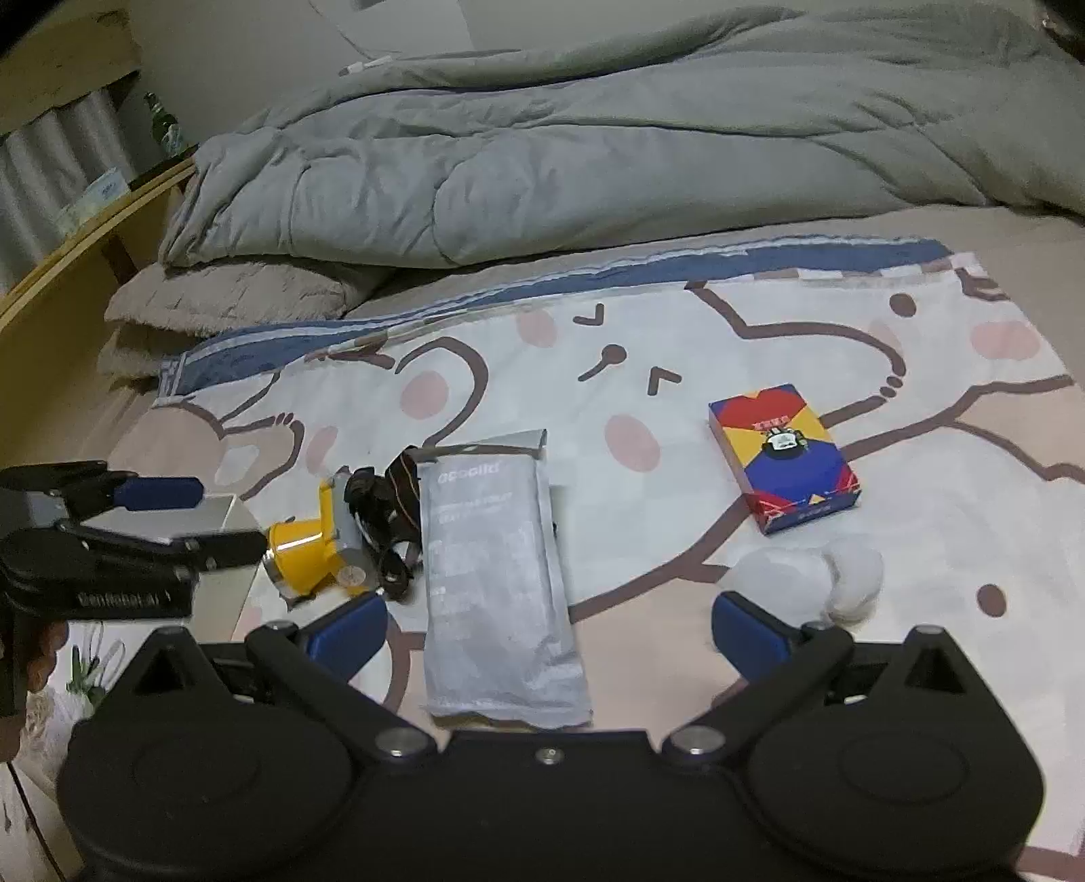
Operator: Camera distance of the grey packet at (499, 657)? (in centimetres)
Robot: 21.6
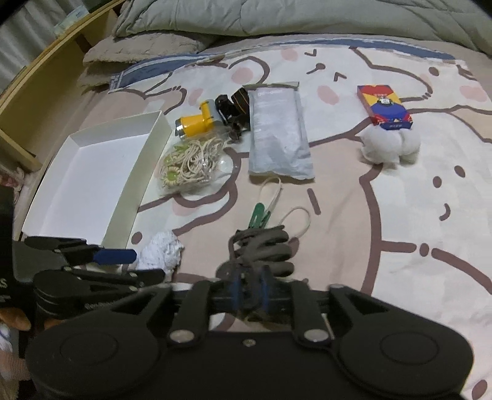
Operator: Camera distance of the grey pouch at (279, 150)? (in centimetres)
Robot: 26.4
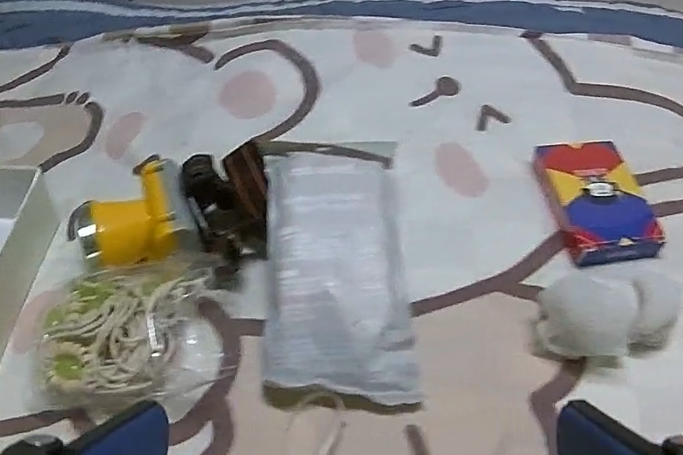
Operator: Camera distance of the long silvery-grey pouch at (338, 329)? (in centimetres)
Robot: 29.5
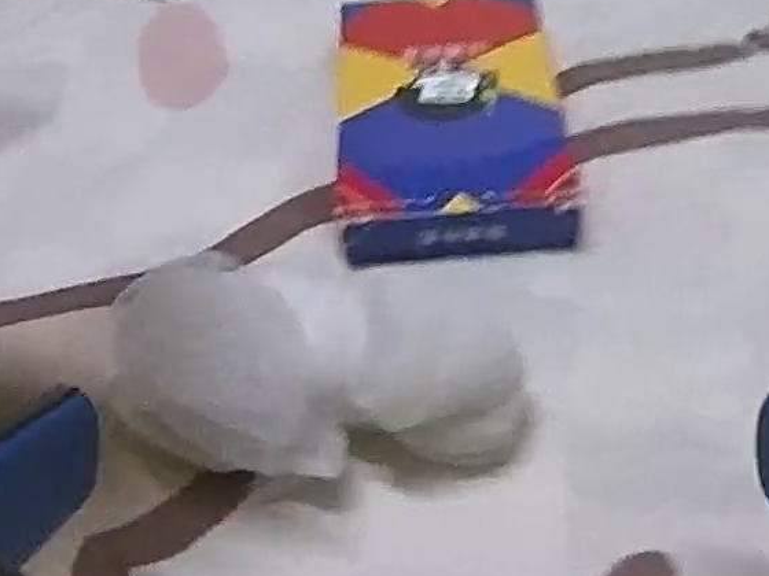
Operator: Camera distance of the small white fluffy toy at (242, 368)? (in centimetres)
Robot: 18.6
